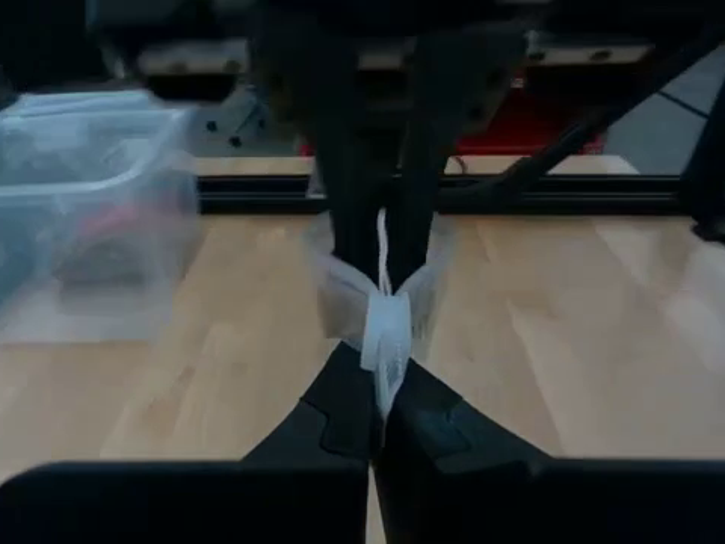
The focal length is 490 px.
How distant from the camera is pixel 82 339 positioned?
39.6cm

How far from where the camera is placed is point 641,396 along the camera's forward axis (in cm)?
36.4

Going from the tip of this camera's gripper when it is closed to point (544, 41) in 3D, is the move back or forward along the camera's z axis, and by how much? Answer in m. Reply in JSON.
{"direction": "forward", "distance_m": 0.054}

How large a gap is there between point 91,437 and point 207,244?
257 mm

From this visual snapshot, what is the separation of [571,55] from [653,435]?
277 mm

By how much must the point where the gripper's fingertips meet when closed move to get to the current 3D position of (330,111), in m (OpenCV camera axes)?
(-0.011, -0.071, 0.045)

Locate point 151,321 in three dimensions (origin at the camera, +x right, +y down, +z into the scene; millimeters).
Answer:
(-183, 43, 410)

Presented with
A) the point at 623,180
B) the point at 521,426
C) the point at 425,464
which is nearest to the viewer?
the point at 425,464

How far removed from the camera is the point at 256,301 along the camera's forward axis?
447 millimetres

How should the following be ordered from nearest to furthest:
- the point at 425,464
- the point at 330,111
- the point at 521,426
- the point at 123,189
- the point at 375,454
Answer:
the point at 425,464 < the point at 375,454 < the point at 330,111 < the point at 123,189 < the point at 521,426

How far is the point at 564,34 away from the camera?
16.1 cm

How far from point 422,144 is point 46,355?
1.229 ft

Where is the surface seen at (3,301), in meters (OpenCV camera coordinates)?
(-0.285, 0.023, 0.362)

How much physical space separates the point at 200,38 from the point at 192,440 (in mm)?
261

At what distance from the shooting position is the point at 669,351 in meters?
0.404

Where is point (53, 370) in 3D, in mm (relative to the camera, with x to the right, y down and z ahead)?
(-246, 79, 367)

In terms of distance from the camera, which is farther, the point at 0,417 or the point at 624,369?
the point at 624,369

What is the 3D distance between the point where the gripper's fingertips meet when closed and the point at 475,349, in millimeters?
308

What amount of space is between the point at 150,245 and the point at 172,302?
8.4 cm

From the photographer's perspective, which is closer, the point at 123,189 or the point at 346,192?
the point at 346,192

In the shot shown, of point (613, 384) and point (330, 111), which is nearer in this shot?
point (330, 111)

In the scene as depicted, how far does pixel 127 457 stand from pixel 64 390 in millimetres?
90

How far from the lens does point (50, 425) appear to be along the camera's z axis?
32.5 cm

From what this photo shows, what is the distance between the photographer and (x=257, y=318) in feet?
1.407

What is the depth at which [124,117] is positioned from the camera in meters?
0.452

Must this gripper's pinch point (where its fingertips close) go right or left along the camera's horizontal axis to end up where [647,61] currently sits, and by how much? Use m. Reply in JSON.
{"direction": "right", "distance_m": 0.090}

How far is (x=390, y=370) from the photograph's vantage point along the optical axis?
0.284 feet
